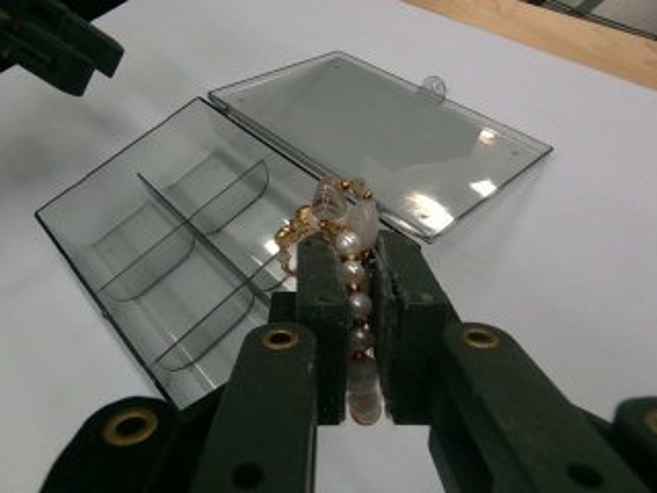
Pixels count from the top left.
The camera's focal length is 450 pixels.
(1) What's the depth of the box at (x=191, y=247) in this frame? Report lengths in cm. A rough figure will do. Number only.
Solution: 27
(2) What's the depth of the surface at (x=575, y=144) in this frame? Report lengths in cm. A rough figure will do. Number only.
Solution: 27
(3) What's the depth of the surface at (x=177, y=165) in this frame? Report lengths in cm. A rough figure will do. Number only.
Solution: 30
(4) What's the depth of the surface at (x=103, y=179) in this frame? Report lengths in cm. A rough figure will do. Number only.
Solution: 27
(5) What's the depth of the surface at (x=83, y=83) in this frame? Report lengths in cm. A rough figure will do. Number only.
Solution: 25
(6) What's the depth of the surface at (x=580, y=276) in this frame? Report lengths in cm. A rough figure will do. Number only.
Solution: 23
